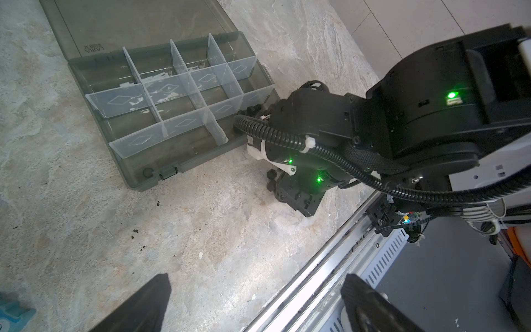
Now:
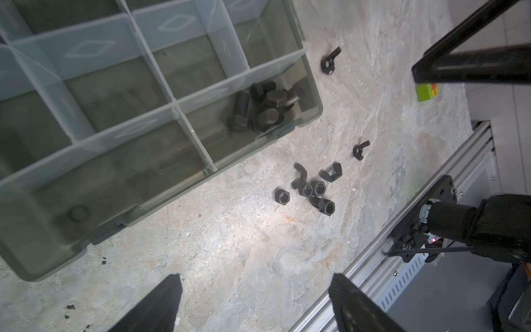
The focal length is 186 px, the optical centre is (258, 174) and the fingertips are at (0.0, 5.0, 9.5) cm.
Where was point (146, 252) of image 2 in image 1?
[183, 201]
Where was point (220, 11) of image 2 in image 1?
[227, 71]
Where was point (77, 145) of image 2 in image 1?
[161, 122]
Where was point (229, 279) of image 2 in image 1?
[237, 229]
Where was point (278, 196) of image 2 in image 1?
[269, 175]
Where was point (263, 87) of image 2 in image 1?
[254, 107]
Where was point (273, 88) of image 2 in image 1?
[260, 109]
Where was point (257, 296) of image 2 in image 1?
[259, 246]
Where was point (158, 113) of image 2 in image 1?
[199, 112]
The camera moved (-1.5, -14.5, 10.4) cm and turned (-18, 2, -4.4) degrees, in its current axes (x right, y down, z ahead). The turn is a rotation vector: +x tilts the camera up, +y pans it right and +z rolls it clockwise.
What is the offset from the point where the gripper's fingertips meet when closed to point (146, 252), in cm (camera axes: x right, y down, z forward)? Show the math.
Match in image 1: (183, 201)
Lens distortion: small
With the camera's turn undone = (183, 201) rotated by (18, -2, 4.4) degrees = (175, 136)
Disparity in y = 136 - 252 = -116 px
Pixels from centre = 136 - 174 = -38 px
Depth = (focal length * move down - pixels from centre * move ahead) / disparity = (186 * (-14.5) - (-38) * 10.4) / (-116) = (-2697 - (-395.2)) / (-116) = -2301.8 / (-116) = 19.8 cm
Right of the camera: about -11.9 cm
Down from the camera: about 7.8 cm
Offset = (right, down, depth) - fingertips = (-11.9, 7.8, 19.8) - (0.0, 5.0, 9.5) = (-11.9, 2.8, 10.3) cm
Between the fingers? no
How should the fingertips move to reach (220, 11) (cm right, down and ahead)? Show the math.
Match in image 1: (227, 71)
Lens distortion: small, but non-square pixels can throw off triangulation
Depth by eye: about 16.7 cm
Right of the camera: about -3.4 cm
Down from the camera: about -13.8 cm
Offset = (right, down, depth) - fingertips = (-3.4, -13.8, 16.7) - (0.0, 5.0, 9.5) = (-3.4, -18.8, 7.2) cm
Between the fingers? no
